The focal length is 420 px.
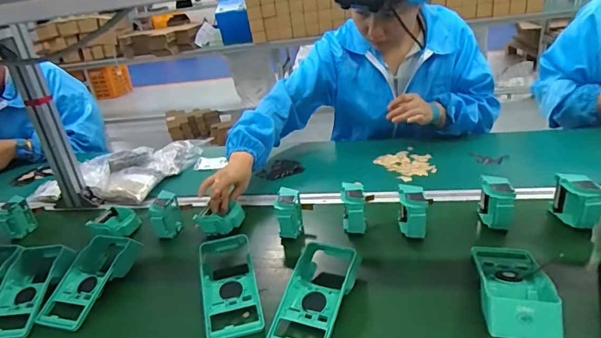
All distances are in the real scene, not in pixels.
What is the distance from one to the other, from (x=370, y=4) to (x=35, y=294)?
0.804 meters

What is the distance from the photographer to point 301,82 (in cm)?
105.0

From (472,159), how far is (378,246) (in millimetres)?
383

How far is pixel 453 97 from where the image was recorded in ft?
3.376

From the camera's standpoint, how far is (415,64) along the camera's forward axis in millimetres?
1069

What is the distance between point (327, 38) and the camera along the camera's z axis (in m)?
1.078

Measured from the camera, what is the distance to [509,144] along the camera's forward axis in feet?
3.379

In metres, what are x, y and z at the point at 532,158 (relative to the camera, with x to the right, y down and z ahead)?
(0.502, -0.023, 0.930)

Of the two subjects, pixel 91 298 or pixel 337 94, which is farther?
pixel 337 94

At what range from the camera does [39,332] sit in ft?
2.099

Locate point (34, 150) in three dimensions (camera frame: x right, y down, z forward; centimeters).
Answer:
(-82.8, -5.9, 127.0)

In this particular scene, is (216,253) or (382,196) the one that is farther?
(382,196)

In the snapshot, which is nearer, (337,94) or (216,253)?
(216,253)

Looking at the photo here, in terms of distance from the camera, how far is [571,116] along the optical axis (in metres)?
1.093

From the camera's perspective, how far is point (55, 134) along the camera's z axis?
0.889 m

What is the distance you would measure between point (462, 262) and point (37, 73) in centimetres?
88.7

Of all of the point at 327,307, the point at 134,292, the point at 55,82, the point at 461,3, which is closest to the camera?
the point at 327,307

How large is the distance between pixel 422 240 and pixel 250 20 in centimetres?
241.4

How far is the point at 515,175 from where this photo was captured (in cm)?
87.4

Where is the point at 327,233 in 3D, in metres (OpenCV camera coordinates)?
(0.051, 0.121, 0.794)

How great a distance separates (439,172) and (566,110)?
0.444 m

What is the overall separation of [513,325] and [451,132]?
64.8 cm

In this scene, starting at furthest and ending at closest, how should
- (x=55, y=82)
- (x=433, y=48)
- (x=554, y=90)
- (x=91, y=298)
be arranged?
(x=55, y=82) → (x=554, y=90) → (x=433, y=48) → (x=91, y=298)
